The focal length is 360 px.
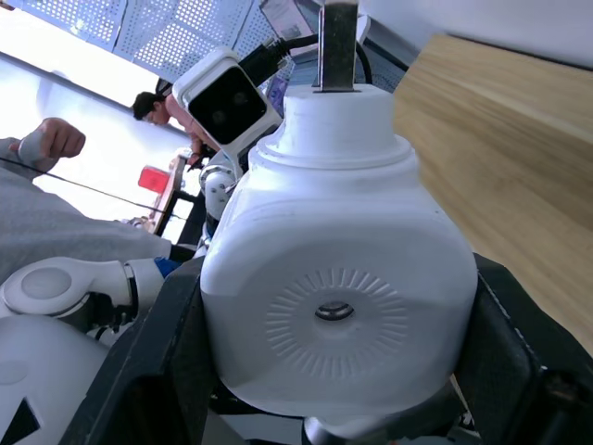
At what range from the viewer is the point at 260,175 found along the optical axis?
79 millimetres

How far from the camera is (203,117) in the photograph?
0.856 ft

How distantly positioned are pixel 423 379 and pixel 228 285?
0.050 m

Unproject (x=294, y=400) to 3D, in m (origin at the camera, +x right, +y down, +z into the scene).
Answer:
(-0.001, 0.042, 0.086)

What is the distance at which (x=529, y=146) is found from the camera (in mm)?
368

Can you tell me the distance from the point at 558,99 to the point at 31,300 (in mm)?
534

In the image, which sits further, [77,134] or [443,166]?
[77,134]

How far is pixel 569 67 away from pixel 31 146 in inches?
38.31

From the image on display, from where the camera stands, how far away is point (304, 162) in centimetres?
7.1

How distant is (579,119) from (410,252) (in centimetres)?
37.2

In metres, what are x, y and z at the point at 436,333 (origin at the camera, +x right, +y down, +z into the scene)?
(0.029, 0.023, 0.076)

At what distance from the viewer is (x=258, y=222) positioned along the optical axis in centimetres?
6.8

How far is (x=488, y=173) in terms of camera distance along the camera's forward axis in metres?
0.401

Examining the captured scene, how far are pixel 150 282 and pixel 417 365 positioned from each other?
0.355m

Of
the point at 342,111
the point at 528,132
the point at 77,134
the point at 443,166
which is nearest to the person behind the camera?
the point at 342,111

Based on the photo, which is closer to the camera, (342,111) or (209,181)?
(342,111)

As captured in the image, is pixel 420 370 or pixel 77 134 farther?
pixel 77 134

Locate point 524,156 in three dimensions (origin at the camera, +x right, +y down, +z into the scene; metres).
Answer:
(0.233, -0.068, 0.369)

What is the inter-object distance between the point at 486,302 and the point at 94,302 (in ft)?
1.241

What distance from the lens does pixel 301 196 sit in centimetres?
7.0

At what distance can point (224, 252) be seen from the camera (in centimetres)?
6.9

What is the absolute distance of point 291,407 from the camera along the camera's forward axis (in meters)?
0.086

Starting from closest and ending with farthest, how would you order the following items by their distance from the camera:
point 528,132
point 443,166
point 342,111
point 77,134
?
point 342,111
point 528,132
point 443,166
point 77,134
